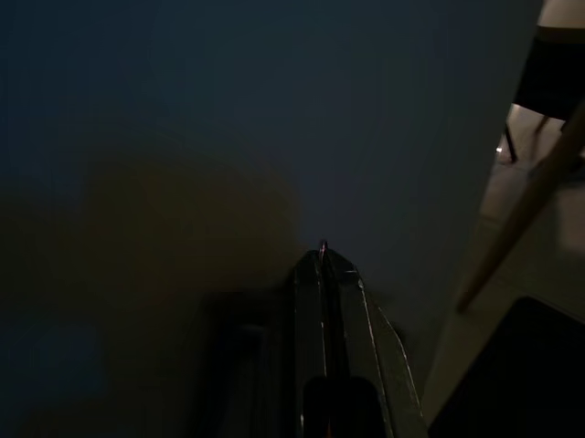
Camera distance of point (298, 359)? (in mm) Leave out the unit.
62
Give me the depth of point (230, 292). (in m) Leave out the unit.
0.087
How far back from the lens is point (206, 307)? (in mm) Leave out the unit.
84
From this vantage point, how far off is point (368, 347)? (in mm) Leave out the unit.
64
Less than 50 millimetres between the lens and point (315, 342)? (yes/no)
no
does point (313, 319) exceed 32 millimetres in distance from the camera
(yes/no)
yes
